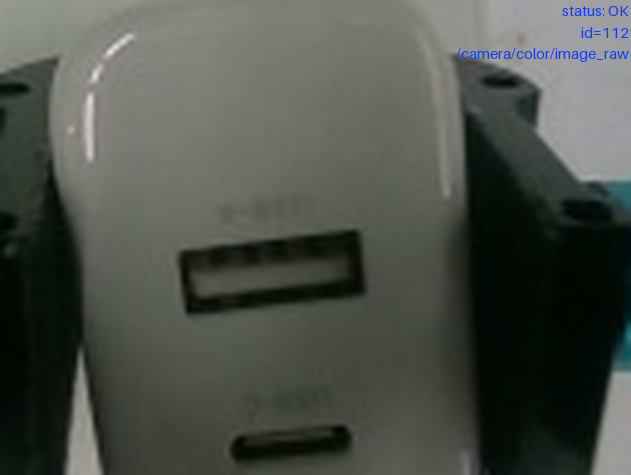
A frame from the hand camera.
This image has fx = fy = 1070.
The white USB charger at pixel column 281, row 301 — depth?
3.2 inches
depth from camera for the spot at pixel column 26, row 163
3.2 inches
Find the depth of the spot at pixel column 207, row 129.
3.1 inches
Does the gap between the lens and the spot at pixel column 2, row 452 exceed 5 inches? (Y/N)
N
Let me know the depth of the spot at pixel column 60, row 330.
3.1 inches
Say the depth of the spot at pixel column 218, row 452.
3.2 inches
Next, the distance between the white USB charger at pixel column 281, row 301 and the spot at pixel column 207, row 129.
0.5 inches
